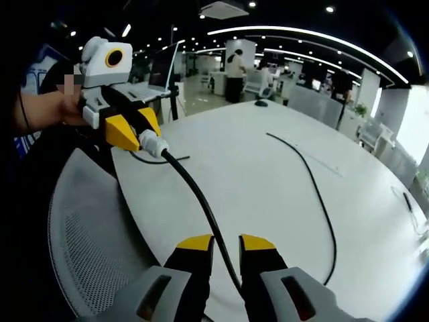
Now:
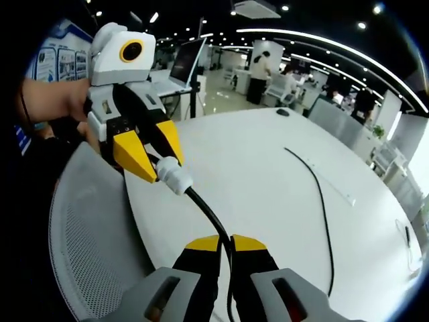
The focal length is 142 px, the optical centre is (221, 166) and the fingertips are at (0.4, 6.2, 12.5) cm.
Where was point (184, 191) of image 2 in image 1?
[161, 152]
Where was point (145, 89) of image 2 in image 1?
[127, 88]
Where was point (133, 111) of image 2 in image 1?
[119, 103]
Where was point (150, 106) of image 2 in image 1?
[132, 99]
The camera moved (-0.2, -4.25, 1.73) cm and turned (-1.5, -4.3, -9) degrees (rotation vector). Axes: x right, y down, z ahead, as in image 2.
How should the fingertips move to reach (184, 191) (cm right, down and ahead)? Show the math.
Match in image 1: (161, 152)
Lens distortion: small
Without the rotation = (161, 152) rotated by (1.5, 4.3, 9) degrees = (176, 141)
Disparity in y = 141 - 191 = -50 px
Pixels from centre = 141 - 166 = -25 px
Depth = (focal length * move down - pixels from centre * move ahead) / disparity = (142 * (-4.25) - (-25) * 1.73) / (-50) = (-603.5 - (-43.25)) / (-50) = -560.25 / (-50) = 11.2 cm
Right of the camera = (x - centre x) * depth / focal length = (184 - 221) * 11.2 / 142 = -2.9 cm
Down from the camera = (y - centre y) * depth / focal length = (191 - 166) * 11.2 / 142 = 2.0 cm
From the fingertips = (right, down, depth) - fingertips = (-2.9, 2.0, 11.2) - (0.4, 6.2, 12.5) = (-3.3, -4.2, -1.3) cm
Between the fingers? no
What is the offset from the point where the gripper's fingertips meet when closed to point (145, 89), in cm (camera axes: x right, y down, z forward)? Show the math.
Match in image 1: (127, 88)
Lens distortion: too large to triangulate
Depth ≈ 14.0 cm
Right of the camera ≈ -9.4 cm
Down from the camera ≈ -9.7 cm
From the fingertips = (right, down, depth) - fingertips = (-9.4, -9.7, 14.0) - (0.4, 6.2, 12.5) = (-9.8, -15.9, 1.5) cm
Between the fingers? no
